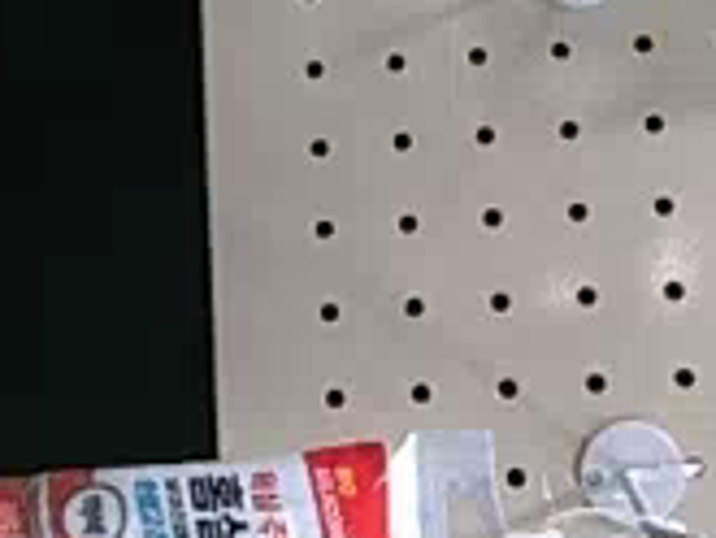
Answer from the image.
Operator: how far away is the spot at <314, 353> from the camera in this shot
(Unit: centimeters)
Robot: 32.4 centimeters.
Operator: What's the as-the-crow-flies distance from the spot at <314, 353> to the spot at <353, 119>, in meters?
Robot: 0.083 meters.
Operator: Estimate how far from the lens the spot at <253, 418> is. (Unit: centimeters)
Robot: 32.1 centimeters.
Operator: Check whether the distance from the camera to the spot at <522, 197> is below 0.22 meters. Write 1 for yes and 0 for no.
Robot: 0
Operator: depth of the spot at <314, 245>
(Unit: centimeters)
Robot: 32.8 centimeters.
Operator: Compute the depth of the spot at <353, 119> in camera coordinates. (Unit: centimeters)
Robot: 33.3 centimeters.
